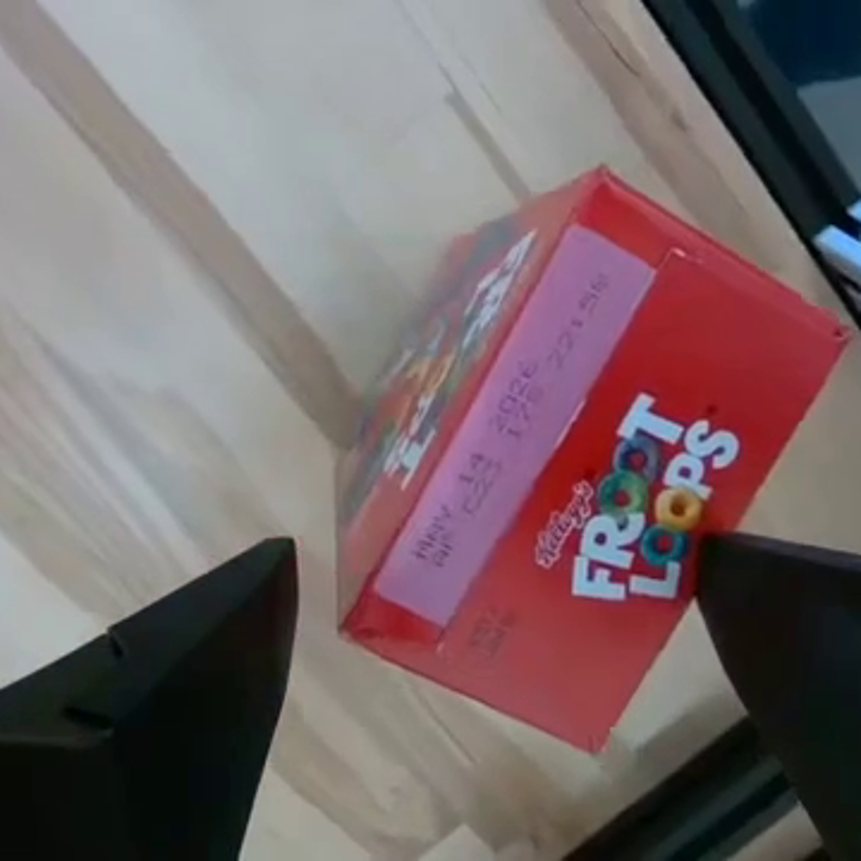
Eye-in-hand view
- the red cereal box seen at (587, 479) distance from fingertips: 0.019 metres
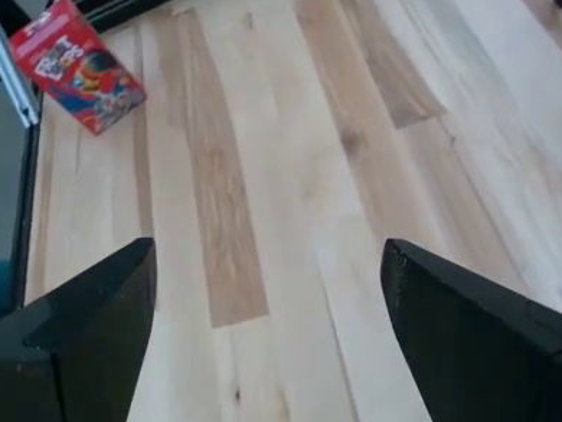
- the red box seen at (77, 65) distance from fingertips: 0.384 metres
